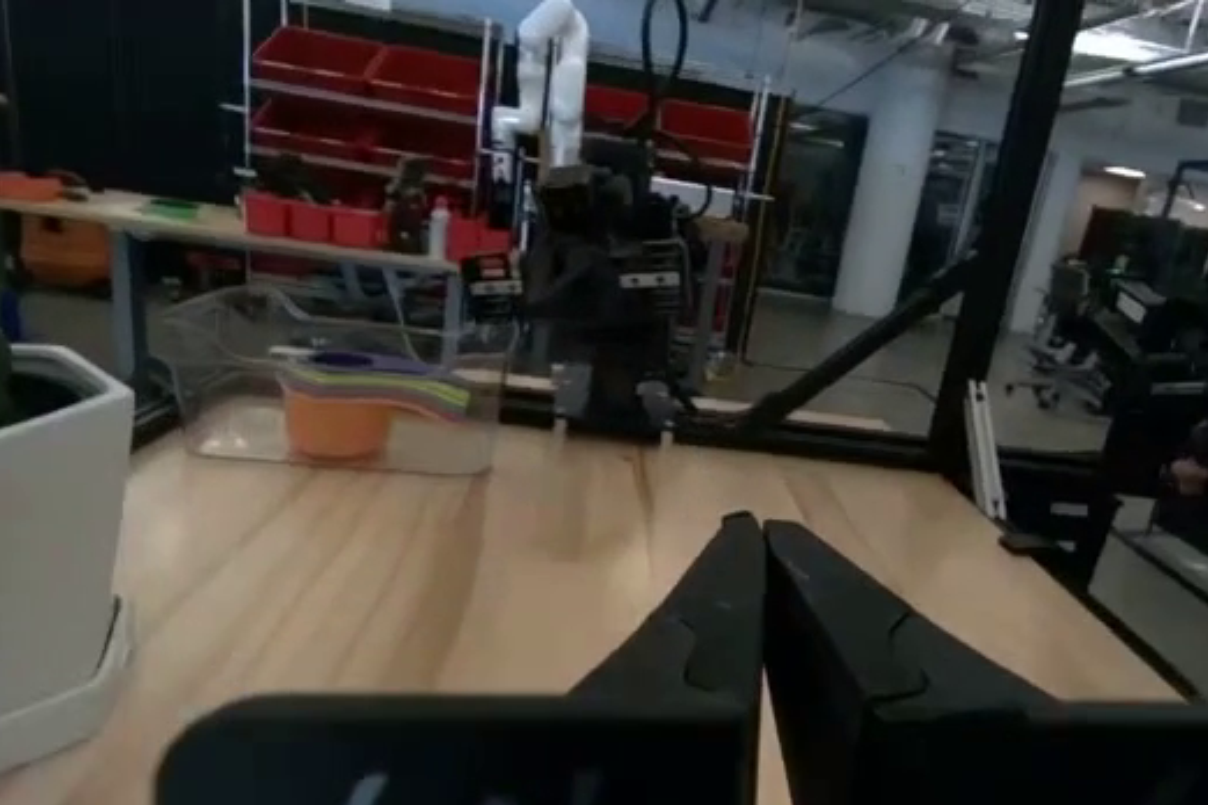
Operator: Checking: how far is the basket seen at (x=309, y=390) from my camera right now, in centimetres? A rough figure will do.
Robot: 58 cm, roughly.
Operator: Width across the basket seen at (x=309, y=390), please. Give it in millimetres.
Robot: Roughly 117 mm.
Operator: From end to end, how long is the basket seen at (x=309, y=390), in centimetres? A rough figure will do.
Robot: Estimated 25 cm.
